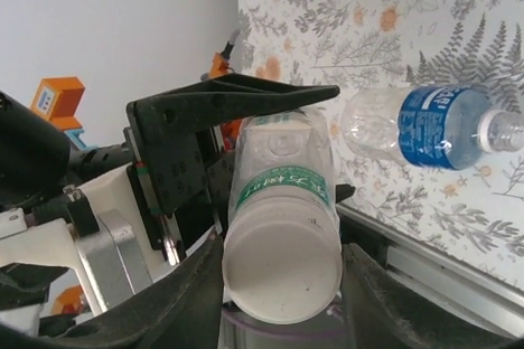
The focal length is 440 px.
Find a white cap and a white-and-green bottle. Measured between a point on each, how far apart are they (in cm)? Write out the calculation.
White cap: at (279, 271), depth ~ 14.5 cm
White-and-green bottle: at (281, 189), depth ~ 15.7 cm
Offset in the image plane ~ 2.7 cm
Depth offset = 15.7 - 14.5 = 1.2 cm
Total distance = sqrt(offset in the image plane**2 + depth offset**2) = sqrt(2.7**2 + 1.2**2) = 3.0 cm
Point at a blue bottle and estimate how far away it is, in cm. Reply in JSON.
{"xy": [432, 128], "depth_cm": 32.5}
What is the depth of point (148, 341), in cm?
7.0
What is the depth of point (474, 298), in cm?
39.8
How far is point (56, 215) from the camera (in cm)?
20.1
